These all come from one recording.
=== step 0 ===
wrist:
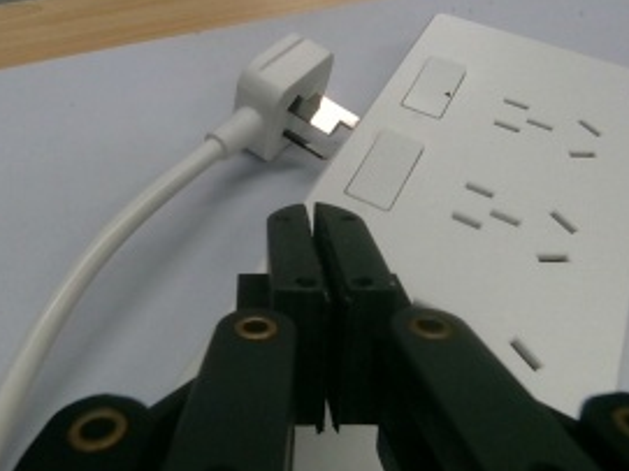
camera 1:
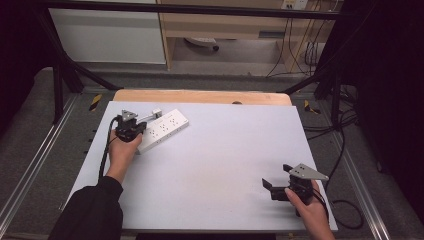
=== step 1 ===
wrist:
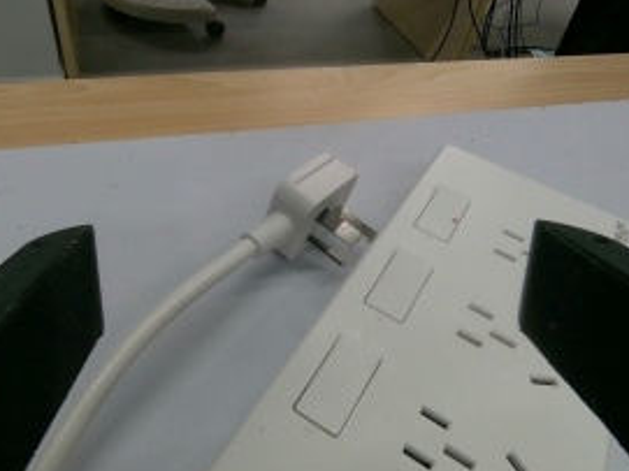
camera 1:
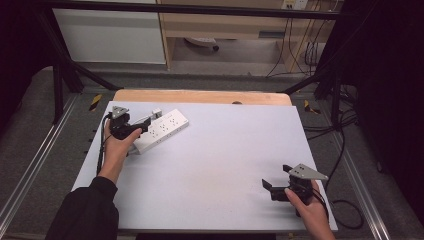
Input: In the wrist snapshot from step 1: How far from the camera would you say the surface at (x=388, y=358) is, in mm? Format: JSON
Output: {"result_mm": 154}
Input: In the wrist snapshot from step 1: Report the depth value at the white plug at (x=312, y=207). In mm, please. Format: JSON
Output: {"result_mm": 183}
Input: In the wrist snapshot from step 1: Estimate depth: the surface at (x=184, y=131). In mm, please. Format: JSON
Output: {"result_mm": 287}
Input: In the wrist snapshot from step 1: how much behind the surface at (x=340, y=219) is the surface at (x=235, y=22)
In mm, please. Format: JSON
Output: {"result_mm": 1587}
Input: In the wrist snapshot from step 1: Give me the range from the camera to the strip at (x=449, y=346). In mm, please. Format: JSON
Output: {"result_mm": 161}
